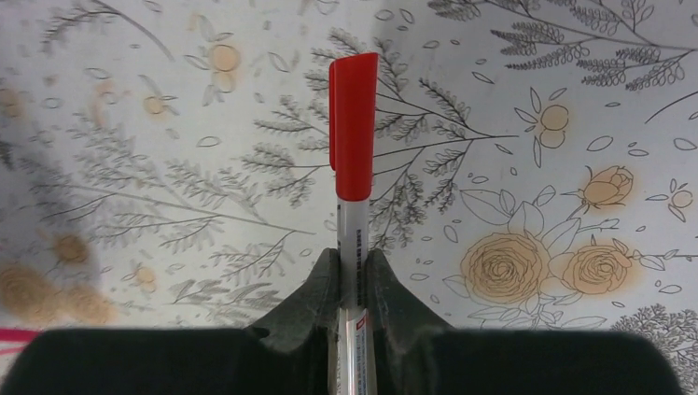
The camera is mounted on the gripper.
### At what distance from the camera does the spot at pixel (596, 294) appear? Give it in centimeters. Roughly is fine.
The depth is 19 centimeters.

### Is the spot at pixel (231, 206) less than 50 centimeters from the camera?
yes

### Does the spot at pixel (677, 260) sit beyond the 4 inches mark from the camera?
yes

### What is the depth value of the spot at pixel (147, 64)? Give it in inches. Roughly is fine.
7 inches or so.

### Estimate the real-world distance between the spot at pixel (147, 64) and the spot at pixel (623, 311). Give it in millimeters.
About 247 millimeters.

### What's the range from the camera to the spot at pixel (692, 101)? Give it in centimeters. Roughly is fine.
It's about 15 centimeters away.

